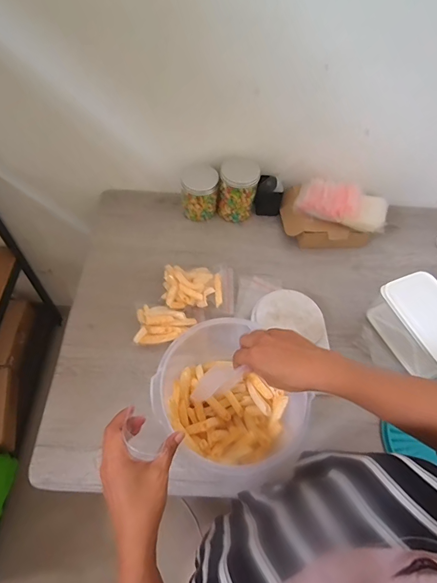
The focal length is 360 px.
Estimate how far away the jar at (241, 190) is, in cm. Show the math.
Edges: (241, 157), (235, 223)
Physical size ~ 15.8 cm
Size in the image = sqrt((241 - 235)**2 + (223 - 157)**2) = 66 px
Distance from the camera = focal length * physical size / size in the image = 360 * 15.8 / 66 = 86.2 cm
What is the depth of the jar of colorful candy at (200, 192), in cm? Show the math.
Edges: (199, 164), (199, 221)
Physical size ~ 14.0 cm
Size in the image = 221 - 164 = 57 px
Distance from the camera = focal length * physical size / size in the image = 360 * 14.0 / 57 = 88.4 cm
